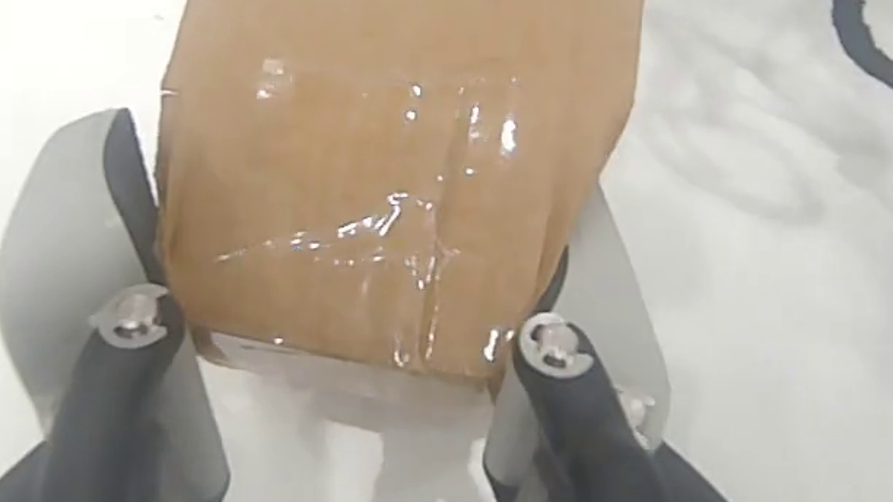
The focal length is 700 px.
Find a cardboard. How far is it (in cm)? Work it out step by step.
Pixel: (394, 108)
Edges: (162, 108), (601, 167)
Span in pixels = √((601 - 162)² + (167 - 108)²) = 443 px
True span ≈ 7.4 cm
Distance from the camera = focal length · true span / span in pixels = 700 · 7.4 / 443 = 11.7 cm
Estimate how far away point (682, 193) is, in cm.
21.3
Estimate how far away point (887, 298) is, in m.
0.201
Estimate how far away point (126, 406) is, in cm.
8.0
